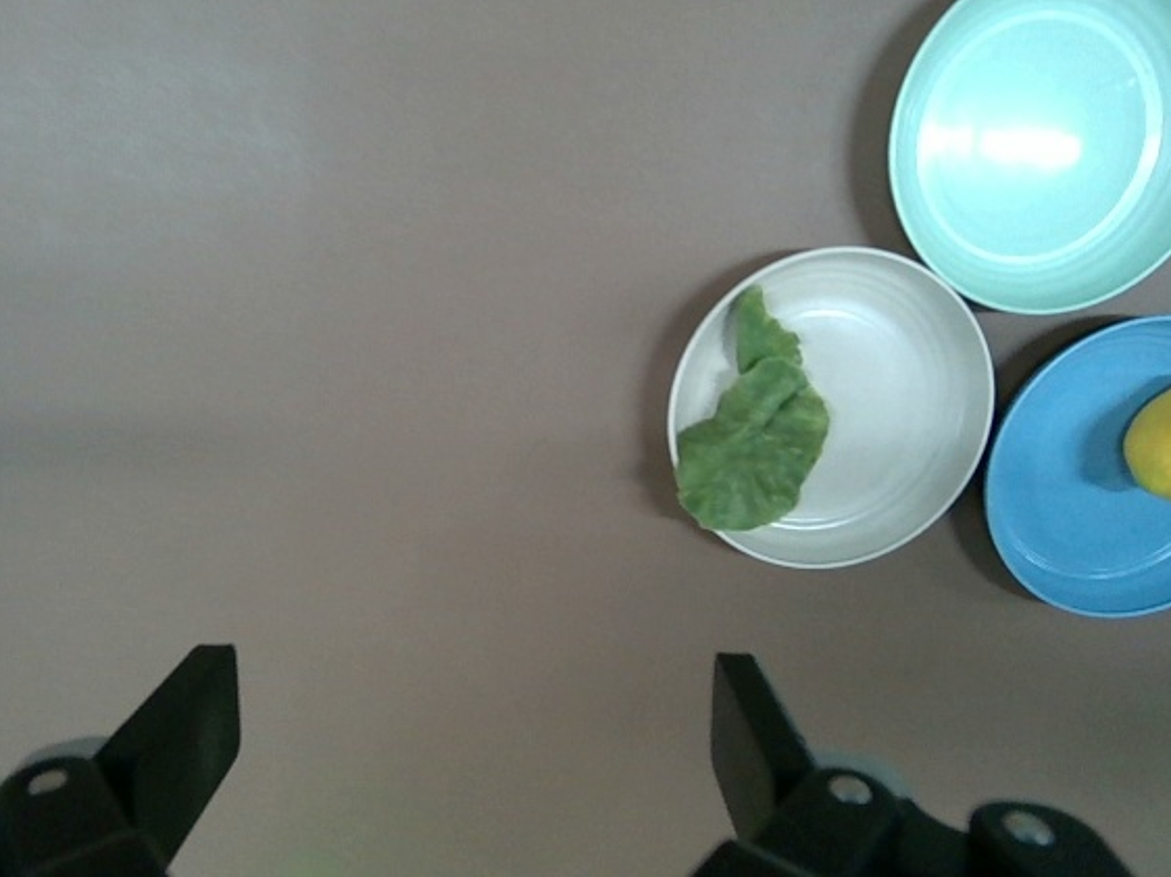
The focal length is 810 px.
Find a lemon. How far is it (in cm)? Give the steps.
Location: (1157, 434)
Edge pixels: (1155, 398), (1155, 492)
Size in the image = 492 − 398 = 94 px
Real size ≈ 5.7 cm
Distance from the camera = focal length × real size / size in the image = 810 × 5.7 / 94 = 49.1 cm
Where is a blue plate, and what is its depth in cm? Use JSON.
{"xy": [1084, 538], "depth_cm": 53.2}
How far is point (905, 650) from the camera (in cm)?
55.1
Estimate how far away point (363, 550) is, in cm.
51.4
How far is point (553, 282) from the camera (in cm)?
48.1
